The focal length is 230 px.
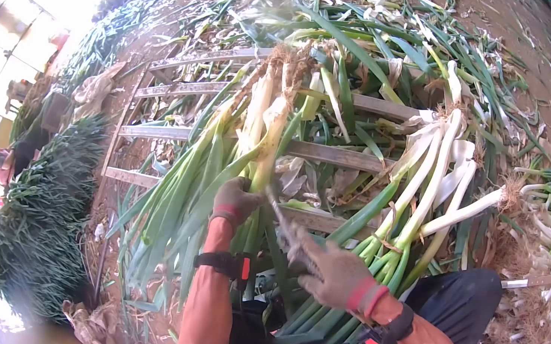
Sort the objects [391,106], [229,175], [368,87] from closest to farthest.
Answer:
[229,175] → [391,106] → [368,87]

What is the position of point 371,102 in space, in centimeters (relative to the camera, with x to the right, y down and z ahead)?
(25.4, -19.6, 56.4)

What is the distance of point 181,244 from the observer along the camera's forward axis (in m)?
0.518

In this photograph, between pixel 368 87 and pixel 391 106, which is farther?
pixel 368 87

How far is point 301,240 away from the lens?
0.365 meters

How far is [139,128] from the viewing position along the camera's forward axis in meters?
0.760

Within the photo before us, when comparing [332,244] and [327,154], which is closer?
[332,244]

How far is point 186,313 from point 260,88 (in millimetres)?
536

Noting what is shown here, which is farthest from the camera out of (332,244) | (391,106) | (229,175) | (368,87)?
(368,87)

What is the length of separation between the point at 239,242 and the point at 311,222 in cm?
17.3

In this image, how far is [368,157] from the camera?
53.1 cm

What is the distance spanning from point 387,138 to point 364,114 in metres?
0.144

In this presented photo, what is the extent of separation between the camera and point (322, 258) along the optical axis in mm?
326

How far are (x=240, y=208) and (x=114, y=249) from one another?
1166 millimetres

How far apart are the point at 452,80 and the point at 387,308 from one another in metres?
0.636

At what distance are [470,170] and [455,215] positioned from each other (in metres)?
0.123

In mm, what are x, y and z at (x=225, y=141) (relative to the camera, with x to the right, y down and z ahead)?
(-126, -80, 578)

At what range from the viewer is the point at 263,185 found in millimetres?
490

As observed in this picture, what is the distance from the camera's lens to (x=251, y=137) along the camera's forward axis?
0.543m

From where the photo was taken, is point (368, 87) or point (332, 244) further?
point (368, 87)

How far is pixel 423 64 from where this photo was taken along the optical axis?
534mm

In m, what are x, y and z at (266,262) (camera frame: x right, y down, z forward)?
(-0.023, 0.222, 0.534)

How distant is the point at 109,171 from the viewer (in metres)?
0.758
